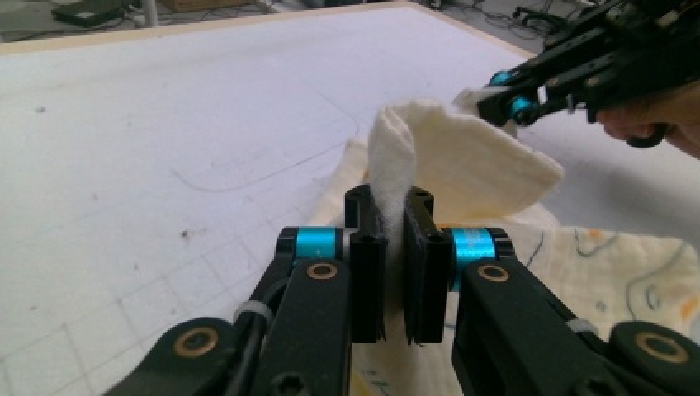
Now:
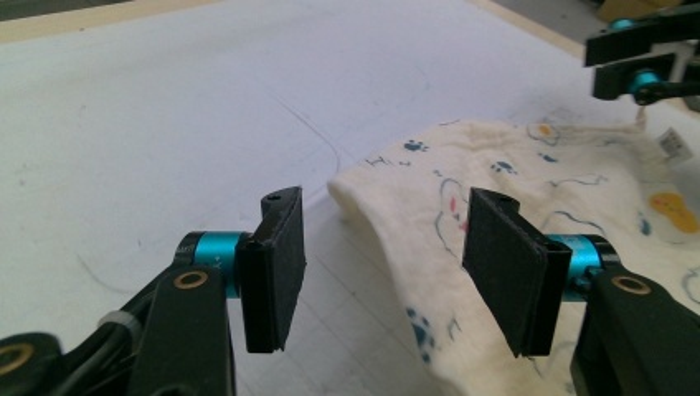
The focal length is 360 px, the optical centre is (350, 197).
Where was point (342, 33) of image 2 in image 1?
[359, 48]
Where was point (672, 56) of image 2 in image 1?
moved
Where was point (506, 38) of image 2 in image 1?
[495, 57]
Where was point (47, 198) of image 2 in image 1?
[146, 134]
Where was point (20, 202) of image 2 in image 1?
[129, 135]
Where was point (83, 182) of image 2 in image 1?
[170, 127]
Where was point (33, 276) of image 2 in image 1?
[142, 176]
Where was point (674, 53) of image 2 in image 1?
moved
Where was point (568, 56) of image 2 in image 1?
hidden
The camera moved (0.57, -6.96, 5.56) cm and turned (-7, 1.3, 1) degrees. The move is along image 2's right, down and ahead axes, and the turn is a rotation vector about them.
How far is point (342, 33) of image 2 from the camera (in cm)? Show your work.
Same point in image 1: (359, 48)
Lens distortion: small
With the camera's turn undone = (359, 48) rotated by (7, -1.3, -1) degrees = (348, -7)
Parallax in y = -7 − 33 = -40 px
Pixels from centre = -7 − 197 = -204 px
Depth = (focal length × move down − pixels from centre × move ahead) / parallax = (360 × (-6.96) − (-204) × 5.56) / (-40) = (-2505.6 − (-1134.24)) / (-40) = -1371.36 / (-40) = 34.3 cm
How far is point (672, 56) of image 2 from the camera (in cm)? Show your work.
Same point in image 1: it moved, so can't triangulate
Estimated depth ≈ 21.9 cm
